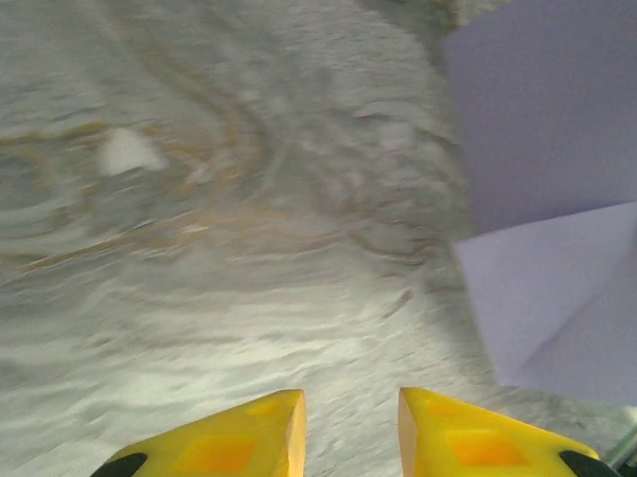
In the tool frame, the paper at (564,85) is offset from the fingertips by 4.1 in to the right, 2.4 in up and 5.8 in forward.
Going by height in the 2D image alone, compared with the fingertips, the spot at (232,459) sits lower.
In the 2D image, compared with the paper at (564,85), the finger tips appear lower.
